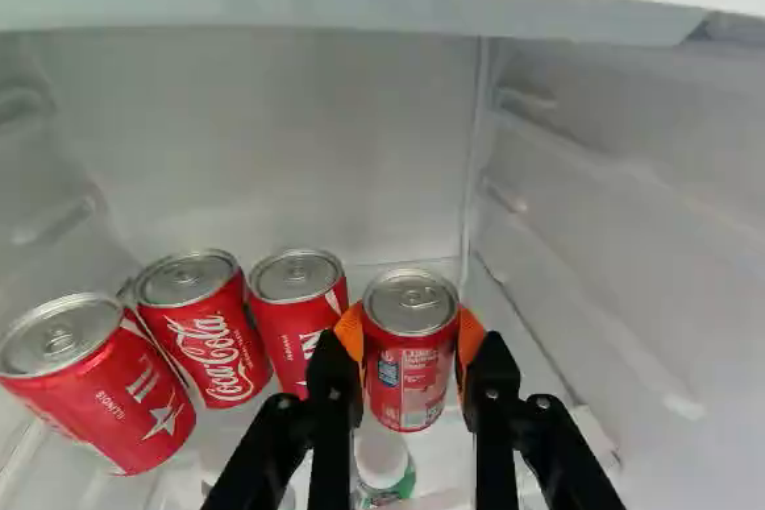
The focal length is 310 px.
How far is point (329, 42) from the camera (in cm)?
26.9
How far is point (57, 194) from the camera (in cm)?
24.5
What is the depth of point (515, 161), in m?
0.292
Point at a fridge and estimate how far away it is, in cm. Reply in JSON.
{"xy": [602, 169], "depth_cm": 19.7}
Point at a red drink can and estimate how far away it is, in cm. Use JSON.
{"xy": [190, 294], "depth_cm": 17.4}
